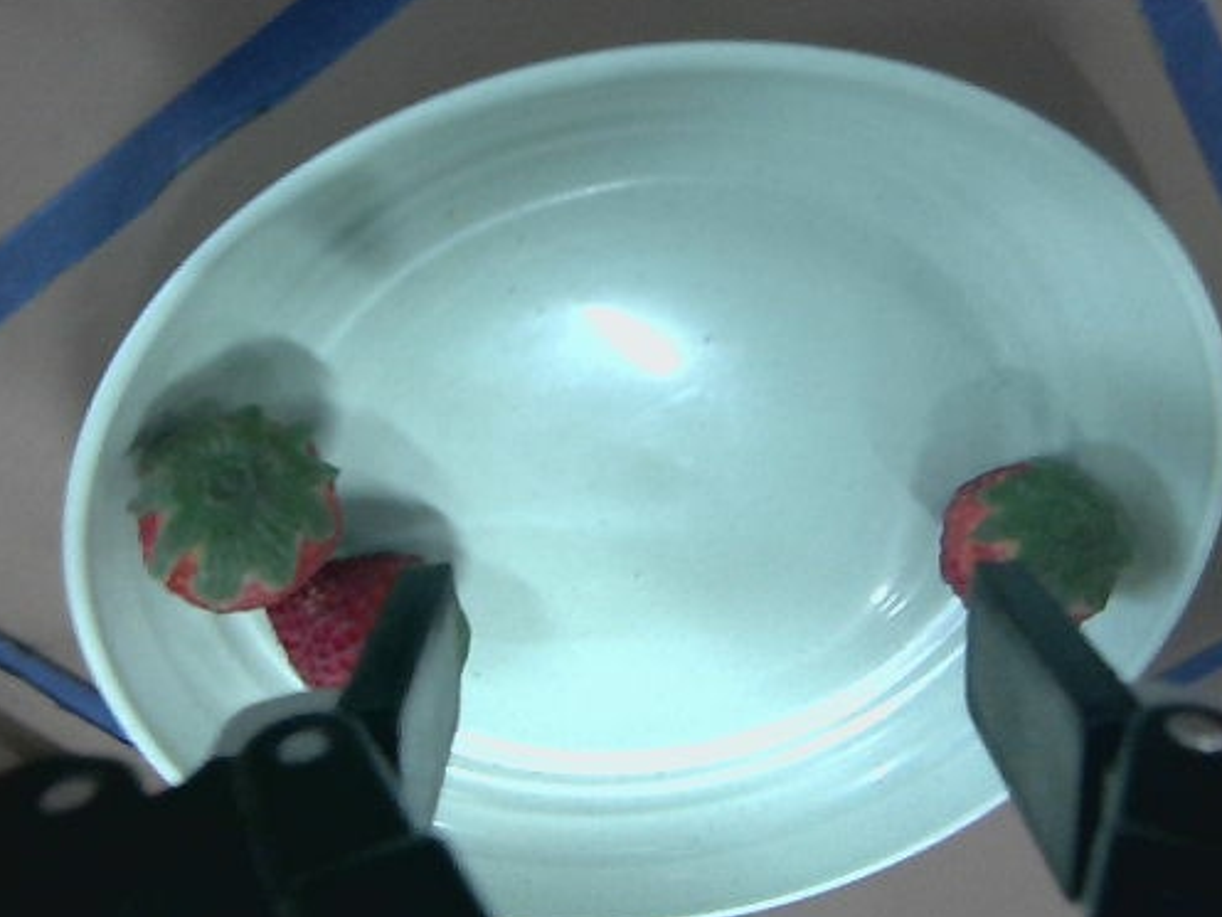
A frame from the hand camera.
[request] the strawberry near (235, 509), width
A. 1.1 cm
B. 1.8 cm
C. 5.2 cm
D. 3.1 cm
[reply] D
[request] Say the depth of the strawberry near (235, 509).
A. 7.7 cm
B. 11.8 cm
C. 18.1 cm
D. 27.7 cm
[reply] C
